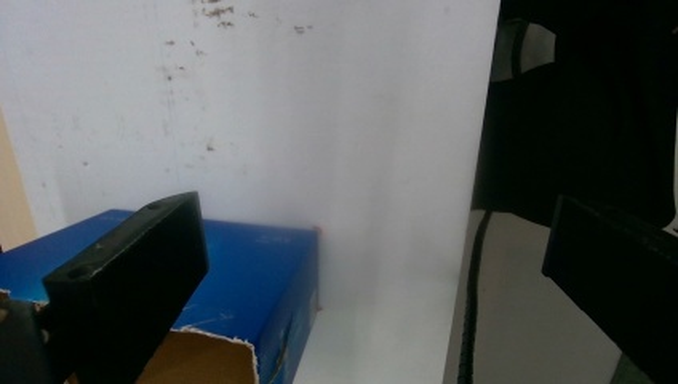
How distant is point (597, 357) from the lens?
1.040 metres

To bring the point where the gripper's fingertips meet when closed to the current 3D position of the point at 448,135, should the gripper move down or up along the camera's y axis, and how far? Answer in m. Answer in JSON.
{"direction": "up", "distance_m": 0.058}

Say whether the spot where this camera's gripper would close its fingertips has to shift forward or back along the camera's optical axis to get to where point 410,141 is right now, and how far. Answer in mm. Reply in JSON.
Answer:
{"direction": "forward", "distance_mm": 202}

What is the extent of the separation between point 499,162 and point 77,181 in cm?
49.3

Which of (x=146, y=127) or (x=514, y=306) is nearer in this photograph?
(x=146, y=127)

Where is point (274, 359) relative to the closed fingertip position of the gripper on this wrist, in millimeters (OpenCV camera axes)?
(-56, 113, 135)

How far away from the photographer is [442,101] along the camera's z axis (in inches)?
11.85

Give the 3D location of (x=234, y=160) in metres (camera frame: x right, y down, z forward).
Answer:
(-0.106, -0.032, 0.350)

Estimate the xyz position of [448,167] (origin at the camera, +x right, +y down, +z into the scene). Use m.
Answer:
(0.100, -0.023, 0.317)

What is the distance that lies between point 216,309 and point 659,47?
1.500ft

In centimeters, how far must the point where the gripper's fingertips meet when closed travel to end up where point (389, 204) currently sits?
22.7

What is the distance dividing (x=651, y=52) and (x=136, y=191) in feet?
1.786

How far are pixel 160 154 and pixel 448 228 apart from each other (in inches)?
11.91

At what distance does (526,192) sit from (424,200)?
172 millimetres

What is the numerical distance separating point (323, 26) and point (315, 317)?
0.985 feet

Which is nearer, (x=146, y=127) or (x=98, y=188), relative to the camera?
(x=146, y=127)

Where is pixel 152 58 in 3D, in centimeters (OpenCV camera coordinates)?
(-18.0, -12.9, 33.2)

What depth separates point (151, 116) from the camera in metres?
0.350

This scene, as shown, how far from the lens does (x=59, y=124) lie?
371 mm

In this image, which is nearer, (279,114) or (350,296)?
(279,114)

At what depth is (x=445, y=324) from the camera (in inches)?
14.41

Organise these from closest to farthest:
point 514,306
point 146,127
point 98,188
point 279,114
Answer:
point 279,114 < point 146,127 < point 98,188 < point 514,306

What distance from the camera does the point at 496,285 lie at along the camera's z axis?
102.1 centimetres

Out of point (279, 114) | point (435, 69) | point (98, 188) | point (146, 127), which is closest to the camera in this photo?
point (435, 69)

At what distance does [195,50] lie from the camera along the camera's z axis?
323 millimetres

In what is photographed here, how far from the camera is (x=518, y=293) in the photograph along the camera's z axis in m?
1.018

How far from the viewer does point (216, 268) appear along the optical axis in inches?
11.24
